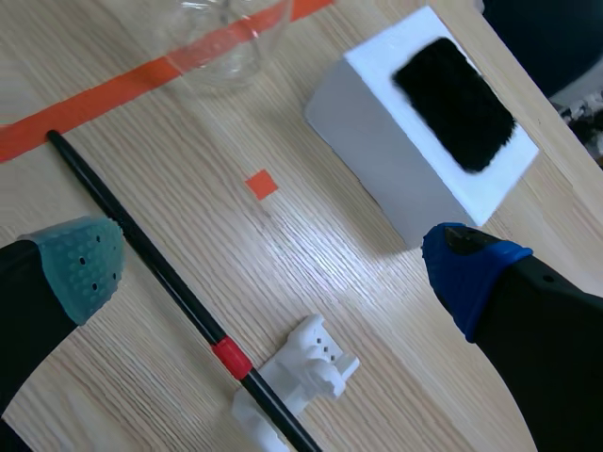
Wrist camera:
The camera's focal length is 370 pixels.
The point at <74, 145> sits 24 cm from the camera.
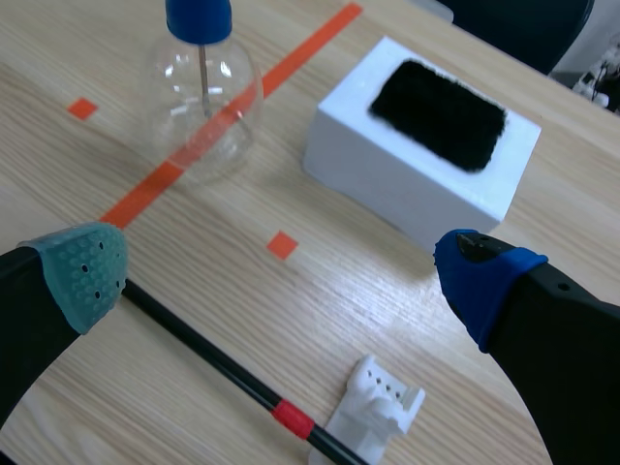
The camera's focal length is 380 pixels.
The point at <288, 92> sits 38 cm from the camera.
